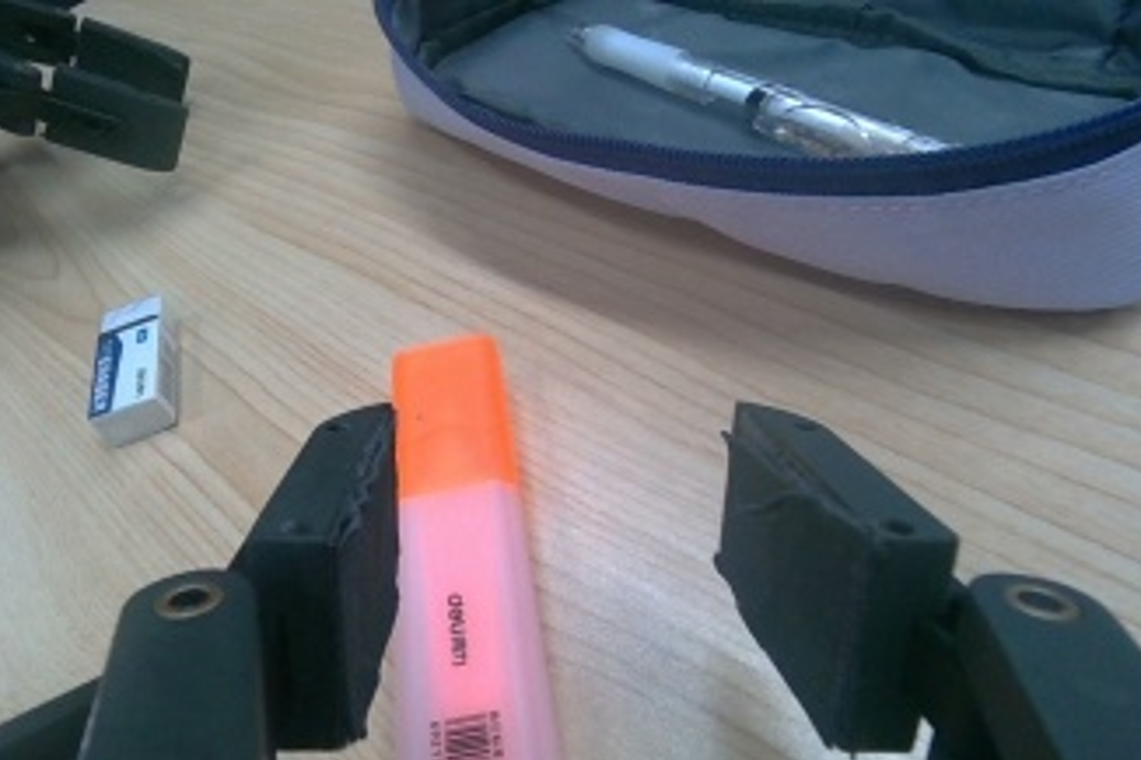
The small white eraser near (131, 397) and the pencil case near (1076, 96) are 25cm apart.
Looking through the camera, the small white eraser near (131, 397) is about 18cm away.
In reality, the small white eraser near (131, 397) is 2cm wide.
